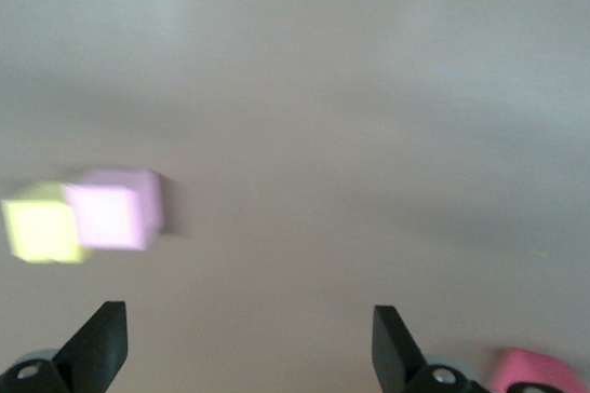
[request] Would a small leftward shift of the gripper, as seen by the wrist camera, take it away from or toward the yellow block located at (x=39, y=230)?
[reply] Toward.
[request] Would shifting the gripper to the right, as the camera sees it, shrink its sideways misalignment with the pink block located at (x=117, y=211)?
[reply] No.
